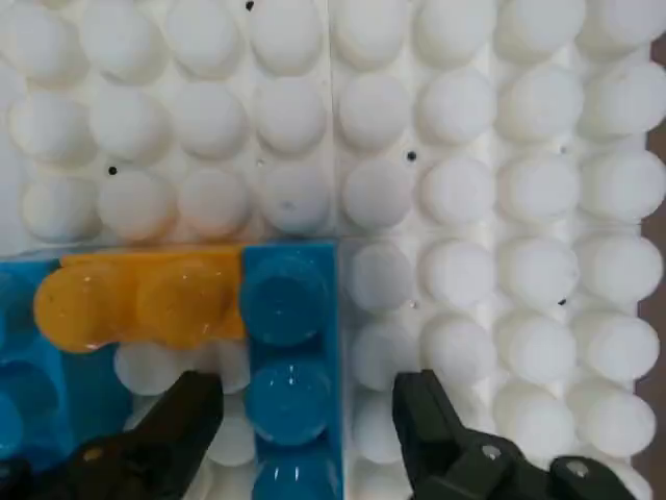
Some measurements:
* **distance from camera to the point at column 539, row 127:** 148 mm
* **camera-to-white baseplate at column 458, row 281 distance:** 154 mm
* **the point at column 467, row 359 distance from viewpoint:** 157 mm
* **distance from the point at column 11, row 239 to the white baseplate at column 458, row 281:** 195 mm
